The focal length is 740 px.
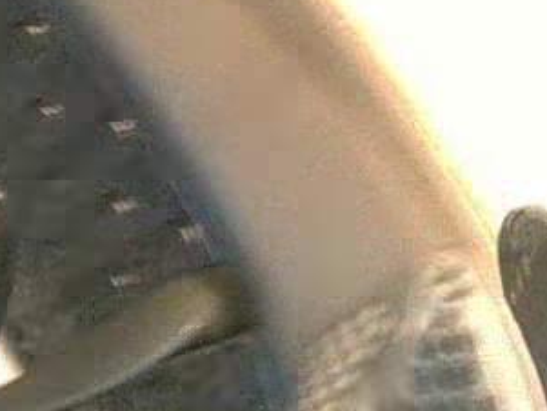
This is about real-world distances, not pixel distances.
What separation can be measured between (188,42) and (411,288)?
8.5 cm

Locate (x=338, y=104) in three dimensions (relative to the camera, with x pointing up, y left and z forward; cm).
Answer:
(2.3, -1.5, 17.2)

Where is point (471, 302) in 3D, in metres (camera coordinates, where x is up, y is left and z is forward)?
(-0.021, -0.043, 0.172)

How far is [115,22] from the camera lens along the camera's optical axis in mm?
208

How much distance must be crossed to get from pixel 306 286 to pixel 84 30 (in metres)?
0.105

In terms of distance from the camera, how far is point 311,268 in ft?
0.731

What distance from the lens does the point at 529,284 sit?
0.329 ft

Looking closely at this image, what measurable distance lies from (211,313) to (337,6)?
6.00 inches

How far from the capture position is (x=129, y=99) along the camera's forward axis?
24.0 centimetres

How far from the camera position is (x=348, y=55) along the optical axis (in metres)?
0.162

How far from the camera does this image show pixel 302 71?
17.3 centimetres

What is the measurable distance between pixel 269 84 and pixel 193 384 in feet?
0.560

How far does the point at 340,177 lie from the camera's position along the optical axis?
0.189m

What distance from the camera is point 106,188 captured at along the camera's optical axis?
32.8 centimetres

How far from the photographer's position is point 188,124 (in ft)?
0.738

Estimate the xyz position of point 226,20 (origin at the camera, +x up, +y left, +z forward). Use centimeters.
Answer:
(4.5, 1.2, 17.8)
